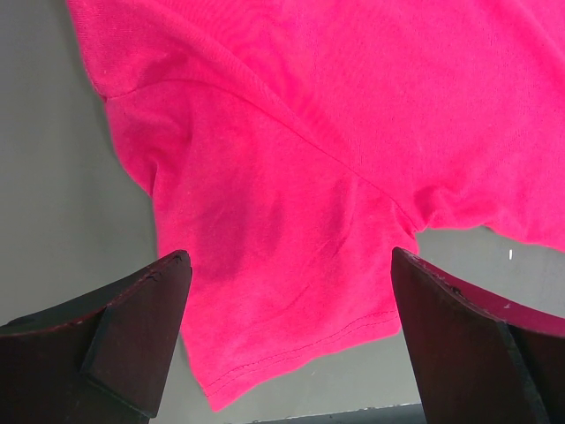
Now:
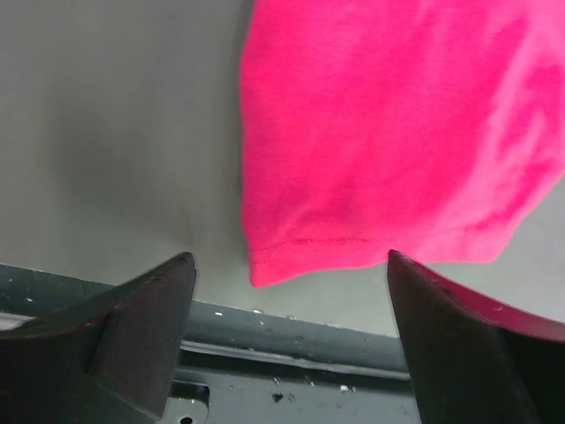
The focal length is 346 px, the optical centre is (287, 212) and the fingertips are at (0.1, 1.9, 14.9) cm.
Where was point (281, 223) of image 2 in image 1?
[219, 361]
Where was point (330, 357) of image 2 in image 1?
out of view
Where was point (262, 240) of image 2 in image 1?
[209, 378]
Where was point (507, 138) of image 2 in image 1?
[366, 251]
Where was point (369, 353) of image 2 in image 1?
out of view
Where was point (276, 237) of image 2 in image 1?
[219, 371]
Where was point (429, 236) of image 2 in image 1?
[336, 333]
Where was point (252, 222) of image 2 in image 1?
[197, 368]
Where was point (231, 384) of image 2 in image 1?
out of view
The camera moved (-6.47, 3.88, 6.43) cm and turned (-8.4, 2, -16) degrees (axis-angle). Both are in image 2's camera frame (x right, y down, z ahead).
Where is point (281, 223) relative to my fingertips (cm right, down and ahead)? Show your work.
Same point in image 1: (219, 361)
Lens distortion: small
Corrected for the turn = (219, 361) rotated by (8.4, -2, 16) degrees = (180, 281)
Disparity in x = 180 - 281 = -101 px
Pixels from centre = 180 - 287 = -107 px
Depth = (focal length × move right - pixels from centre × move ahead) / disparity = (346 × (-6.47) - (-107) × 6.43) / (-101) = (-2238.62 - (-688.01)) / (-101) = -1550.61 / (-101) = 15.4 cm
Right of the camera = (x - centre x) × depth / focal length = (281 - 287) × 15.4 / 346 = -0.3 cm
Down from the camera = (y - centre y) × depth / focal length = (223 - 212) × 15.4 / 346 = 0.5 cm
Offset = (right, down, depth) - fingertips = (-0.3, 0.5, 15.4) - (0.1, 1.9, 14.9) = (-0.4, -1.4, 0.5) cm
Is that point where the fingertips would close? maybe
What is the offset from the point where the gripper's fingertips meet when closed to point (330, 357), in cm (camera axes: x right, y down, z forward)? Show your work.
Same point in image 1: out of view, so can't triangulate
Estimated depth ≈ 19.9 cm
Right of the camera = (x - centre x) × depth / focal length = (330 - 287) × 19.9 / 346 = 2.5 cm
Down from the camera = (y - centre y) × depth / focal length = (357 - 212) × 19.9 / 346 = 8.3 cm
Offset = (right, down, depth) - fingertips = (2.5, 8.3, 19.9) - (0.1, 1.9, 14.9) = (2.4, 6.4, 5.0) cm
Is that point where the fingertips would close? no
